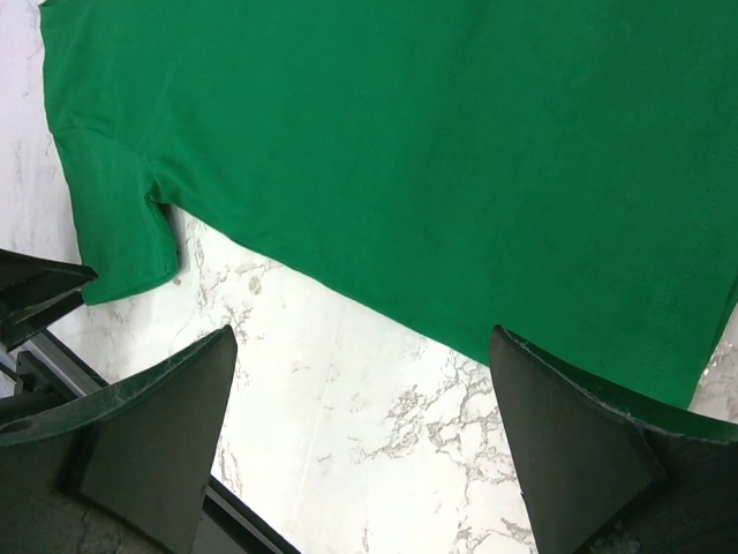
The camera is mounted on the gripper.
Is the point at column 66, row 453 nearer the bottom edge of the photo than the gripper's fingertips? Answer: yes
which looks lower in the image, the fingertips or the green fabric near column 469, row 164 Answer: the fingertips
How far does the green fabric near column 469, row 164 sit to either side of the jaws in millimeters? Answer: right: 55 mm
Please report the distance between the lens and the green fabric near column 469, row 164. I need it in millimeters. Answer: 231 mm
